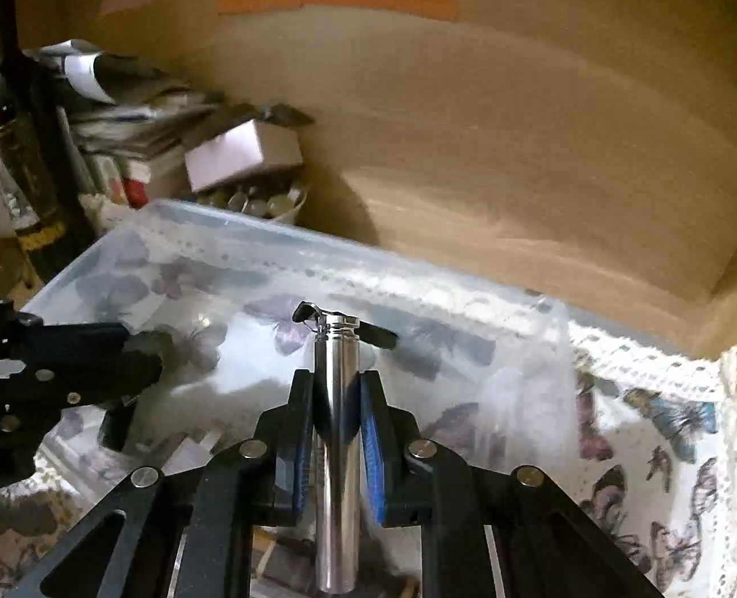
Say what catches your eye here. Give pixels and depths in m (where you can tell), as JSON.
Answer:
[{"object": "butterfly-print cloth", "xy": [654, 460]}, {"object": "silver metal cylinder", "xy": [336, 460], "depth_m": 0.105}, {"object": "dark wine bottle", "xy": [19, 148]}]

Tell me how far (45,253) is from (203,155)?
165mm

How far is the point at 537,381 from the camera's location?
0.21 metres

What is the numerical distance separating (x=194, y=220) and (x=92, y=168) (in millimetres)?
138

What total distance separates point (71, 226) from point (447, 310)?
317 mm

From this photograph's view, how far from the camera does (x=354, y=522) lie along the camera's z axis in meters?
0.10

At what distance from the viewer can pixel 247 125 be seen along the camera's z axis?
21.7 centimetres

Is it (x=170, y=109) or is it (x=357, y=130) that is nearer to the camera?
(x=170, y=109)

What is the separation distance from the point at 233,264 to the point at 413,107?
0.18 metres

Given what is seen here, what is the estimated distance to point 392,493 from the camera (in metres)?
0.07

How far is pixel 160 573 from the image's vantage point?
0.04 meters

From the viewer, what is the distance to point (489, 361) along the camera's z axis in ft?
0.73

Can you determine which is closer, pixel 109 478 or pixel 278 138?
pixel 109 478

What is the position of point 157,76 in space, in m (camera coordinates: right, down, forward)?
(-0.194, -0.213, 0.238)

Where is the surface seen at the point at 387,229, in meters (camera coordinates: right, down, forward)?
(0.018, -0.063, 0.317)

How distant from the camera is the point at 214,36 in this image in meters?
0.23

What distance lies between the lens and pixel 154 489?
0.187 ft

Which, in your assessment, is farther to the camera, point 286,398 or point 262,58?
point 262,58
